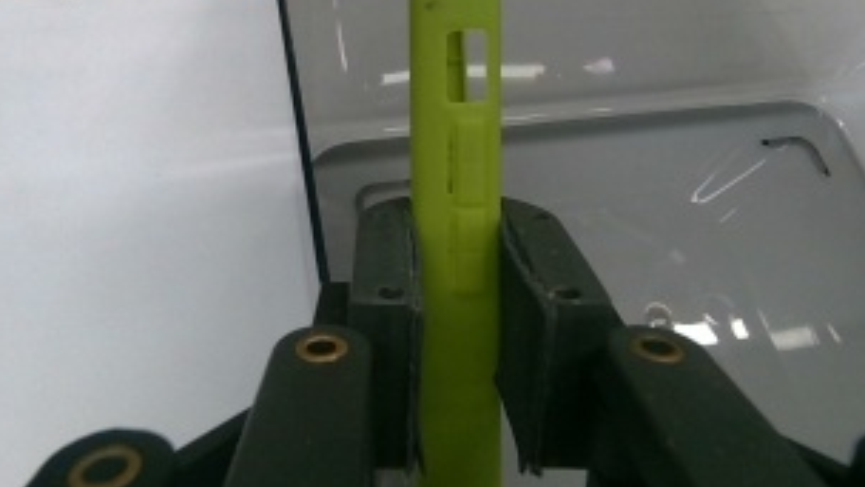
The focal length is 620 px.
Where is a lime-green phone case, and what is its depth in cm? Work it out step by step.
Location: (459, 160)
Edge pixels: (414, 217), (499, 216)
Span in the image = √((499 - 414)² + (217 - 216)²) = 85 px
Actual span ≈ 1.3 cm
Distance from the camera = focal length · actual span / span in the image = 620 · 1.3 / 85 = 9.5 cm
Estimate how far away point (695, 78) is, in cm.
25.5
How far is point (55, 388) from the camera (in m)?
0.179
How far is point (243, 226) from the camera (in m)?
0.208
